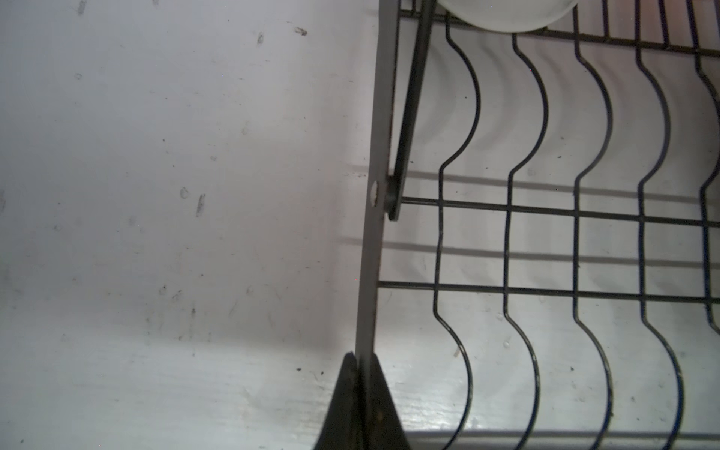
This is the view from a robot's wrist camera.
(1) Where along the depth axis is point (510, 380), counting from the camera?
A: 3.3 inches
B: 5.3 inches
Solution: B: 5.3 inches
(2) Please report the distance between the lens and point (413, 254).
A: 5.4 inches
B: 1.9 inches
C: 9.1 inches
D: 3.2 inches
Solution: A: 5.4 inches
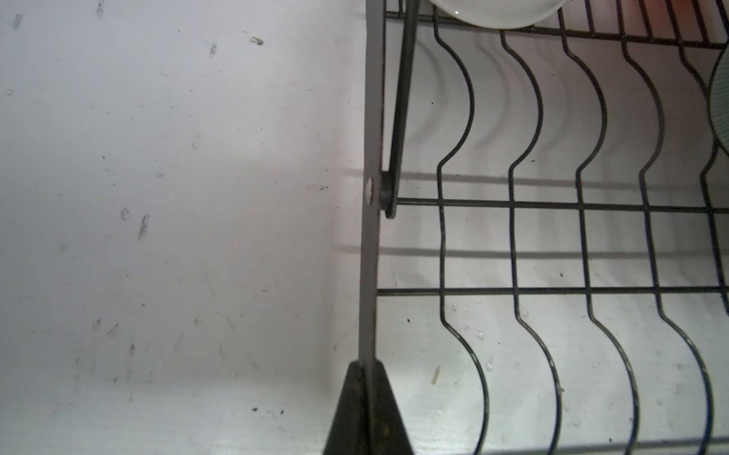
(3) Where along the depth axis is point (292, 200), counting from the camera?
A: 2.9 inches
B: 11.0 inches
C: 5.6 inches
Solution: C: 5.6 inches
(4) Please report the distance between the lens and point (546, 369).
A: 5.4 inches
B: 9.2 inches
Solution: A: 5.4 inches
